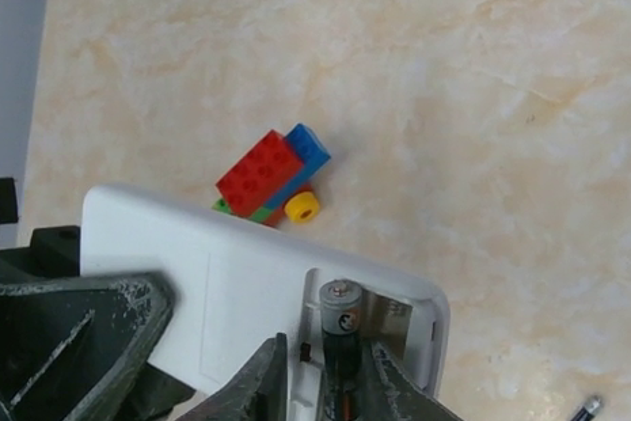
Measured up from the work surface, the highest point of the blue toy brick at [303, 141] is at 50 mm.
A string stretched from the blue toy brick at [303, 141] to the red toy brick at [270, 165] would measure 33 mm.
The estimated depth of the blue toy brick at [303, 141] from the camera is 449 mm.
